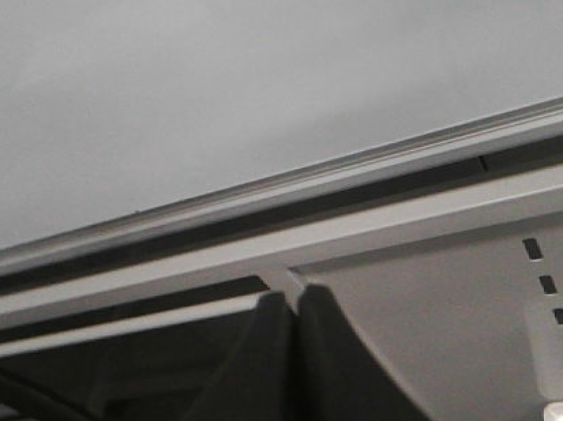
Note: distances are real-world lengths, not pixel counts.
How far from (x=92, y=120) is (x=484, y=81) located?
0.568ft

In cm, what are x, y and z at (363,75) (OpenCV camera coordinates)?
(3.4, -5.6, 27.2)

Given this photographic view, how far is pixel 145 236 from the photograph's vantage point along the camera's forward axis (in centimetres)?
36.7

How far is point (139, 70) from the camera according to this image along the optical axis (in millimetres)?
277

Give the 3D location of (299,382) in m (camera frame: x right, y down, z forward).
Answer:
(0.003, 0.024, 0.096)

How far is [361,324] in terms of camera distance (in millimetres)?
452

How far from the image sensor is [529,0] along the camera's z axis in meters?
0.240

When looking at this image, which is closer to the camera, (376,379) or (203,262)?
(376,379)

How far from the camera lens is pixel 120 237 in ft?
1.213

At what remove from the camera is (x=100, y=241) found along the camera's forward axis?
0.374 m

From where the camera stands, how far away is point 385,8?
0.246 metres

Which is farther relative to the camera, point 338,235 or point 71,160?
point 338,235

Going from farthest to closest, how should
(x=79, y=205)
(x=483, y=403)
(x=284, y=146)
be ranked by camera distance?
1. (x=483, y=403)
2. (x=79, y=205)
3. (x=284, y=146)

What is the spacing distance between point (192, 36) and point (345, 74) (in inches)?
2.52

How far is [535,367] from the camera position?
49.0 centimetres

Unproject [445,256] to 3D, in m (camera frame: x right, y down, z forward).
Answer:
(0.094, 0.027, 0.386)

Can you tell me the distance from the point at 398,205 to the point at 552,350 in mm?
201

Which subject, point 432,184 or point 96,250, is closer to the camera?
point 432,184

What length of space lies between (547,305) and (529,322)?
0.070 ft

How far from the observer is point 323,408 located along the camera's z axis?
0.080m

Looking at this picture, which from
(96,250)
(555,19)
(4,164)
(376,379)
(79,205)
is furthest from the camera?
(96,250)

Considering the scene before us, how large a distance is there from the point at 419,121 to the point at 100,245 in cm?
19.1

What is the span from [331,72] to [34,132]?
0.143 m
